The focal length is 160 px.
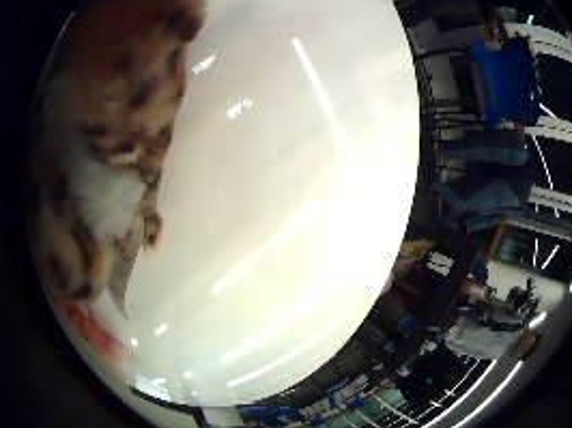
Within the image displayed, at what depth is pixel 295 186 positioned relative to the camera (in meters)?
0.090

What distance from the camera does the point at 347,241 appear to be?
0.120m

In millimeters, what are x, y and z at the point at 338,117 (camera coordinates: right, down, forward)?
(31, -59, 83)

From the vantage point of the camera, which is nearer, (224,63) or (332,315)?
(224,63)

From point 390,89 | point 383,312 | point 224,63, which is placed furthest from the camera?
point 383,312

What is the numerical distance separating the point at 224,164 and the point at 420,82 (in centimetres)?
214.8

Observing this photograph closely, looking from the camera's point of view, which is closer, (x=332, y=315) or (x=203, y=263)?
(x=203, y=263)

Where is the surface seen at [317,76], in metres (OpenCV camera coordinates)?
(0.015, -0.079, 0.070)

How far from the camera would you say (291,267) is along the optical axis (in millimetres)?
109

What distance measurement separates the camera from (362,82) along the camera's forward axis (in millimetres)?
79

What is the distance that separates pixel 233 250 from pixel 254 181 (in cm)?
4.0

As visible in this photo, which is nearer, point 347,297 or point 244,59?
point 244,59

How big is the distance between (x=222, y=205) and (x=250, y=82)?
63 millimetres

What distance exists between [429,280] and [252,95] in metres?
1.704

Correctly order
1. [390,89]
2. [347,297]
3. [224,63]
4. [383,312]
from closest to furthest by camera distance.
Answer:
[224,63] < [390,89] < [347,297] < [383,312]

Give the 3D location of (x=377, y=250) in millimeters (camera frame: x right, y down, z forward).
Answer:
(86, 39, 140)

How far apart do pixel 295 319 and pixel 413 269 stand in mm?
1682

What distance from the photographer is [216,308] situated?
0.101 m

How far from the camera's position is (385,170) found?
4.39 inches

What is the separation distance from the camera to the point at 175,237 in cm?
7.8

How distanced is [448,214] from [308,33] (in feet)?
5.186

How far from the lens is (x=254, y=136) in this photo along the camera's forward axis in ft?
0.242

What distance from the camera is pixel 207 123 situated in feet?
0.212
